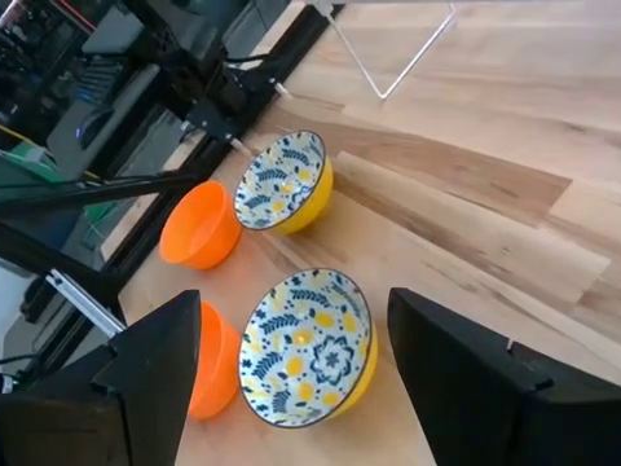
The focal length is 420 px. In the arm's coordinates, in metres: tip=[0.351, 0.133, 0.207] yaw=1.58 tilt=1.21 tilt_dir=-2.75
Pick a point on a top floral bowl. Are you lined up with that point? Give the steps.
Top floral bowl: pixel (308, 356)
Going straight down, the gripper lands at: (560, 448)
Error right in the image: about -0.151 m
Error up in the image: about 0.093 m
Image right, in the arm's axes = (cos(yaw), sin(yaw)) = (cos(1.58), sin(1.58)) = (-0.009, 1.000)
Image up, in the arm's axes = (-sin(yaw), cos(yaw)) = (-1.000, -0.009)
Move = error right * image right + error up * image up = -0.151 * (-0.009, 1.000) + 0.093 * (-1.000, -0.009) = (-0.092, -0.152) m
New position = tip + move = (0.351, 0.133) + (-0.092, -0.152) = (0.259, -0.019) m
Length of the move = sqrt((-0.092)^2 + (-0.152)^2) = 0.178 m
Lined up (within 0.02 m)? 0.178 >= 0.02, so no
